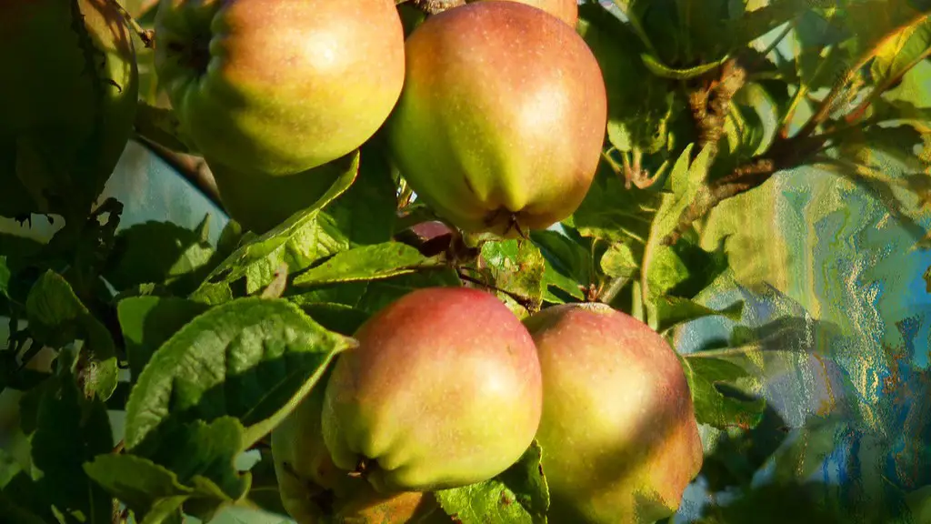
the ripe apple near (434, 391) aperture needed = 74 mm
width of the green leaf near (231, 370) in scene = 43 mm
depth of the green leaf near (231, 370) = 450 mm
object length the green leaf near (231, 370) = 74 mm
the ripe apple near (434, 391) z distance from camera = 448 mm
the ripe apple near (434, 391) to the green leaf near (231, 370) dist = 65 mm
